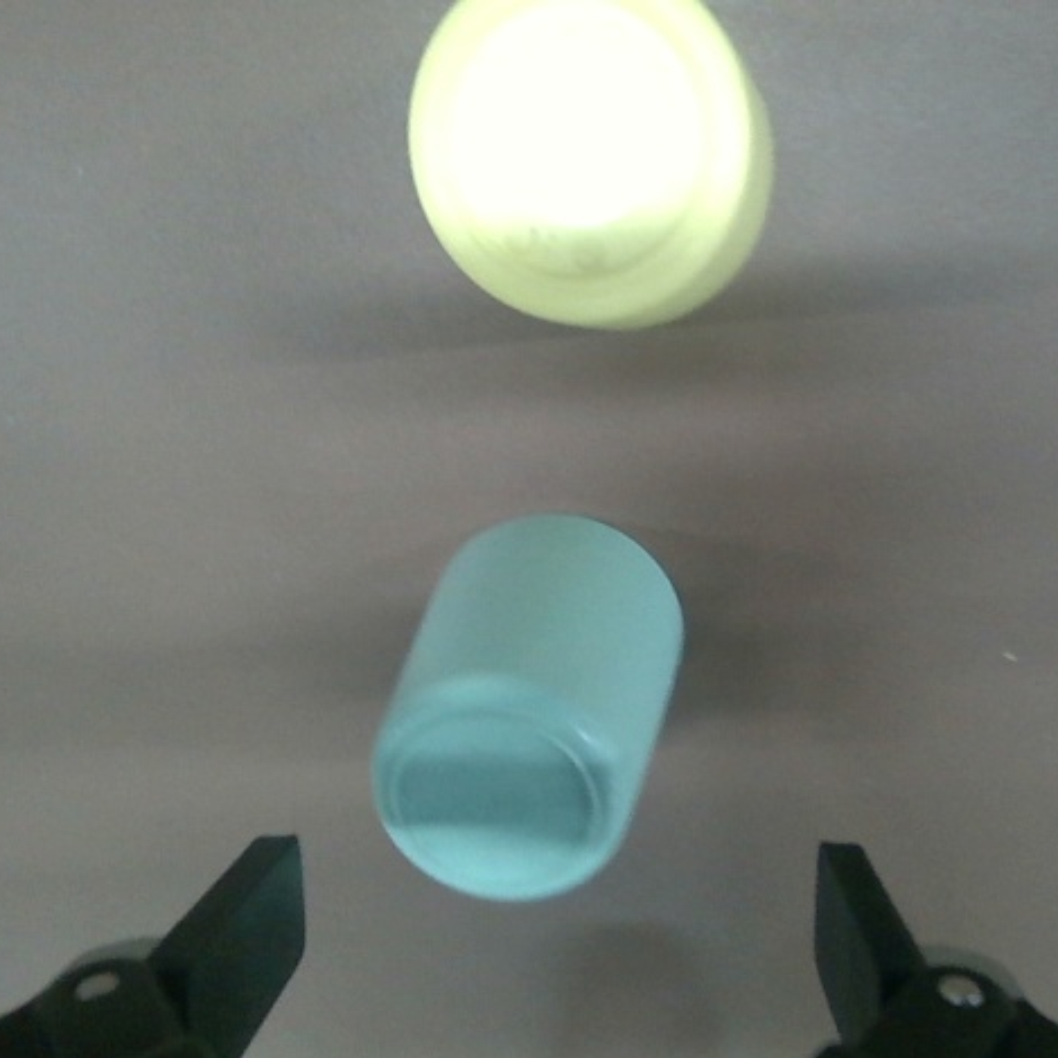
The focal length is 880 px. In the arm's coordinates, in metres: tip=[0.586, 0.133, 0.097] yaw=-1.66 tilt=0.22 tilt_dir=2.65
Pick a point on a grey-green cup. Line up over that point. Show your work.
Grey-green cup: at (526, 713)
Going straight down, the gripper lands at: (579, 811)
Error right in the image ≈ -0.009 m
Error up in the image ≈ 0.022 m
Image right, in the arm's axes = (cos(yaw), sin(yaw)) = (cos(-1.66), sin(-1.66)) = (-0.089, -0.996)
Image up, in the arm's axes = (-sin(yaw), cos(yaw)) = (0.996, -0.089)
Move = error right * image right + error up * image up = -0.009 * (-0.089, -0.996) + 0.022 * (0.996, -0.089) = (0.023, 0.007) m
Goal = tip + move = (0.586, 0.133) + (0.023, 0.007) = (0.609, 0.140) m
Distance to move = sqrt(0.023^2 + 0.007^2) = 0.024 m
Already lined up (within 0.02 m)? 0.024 >= 0.02, so no
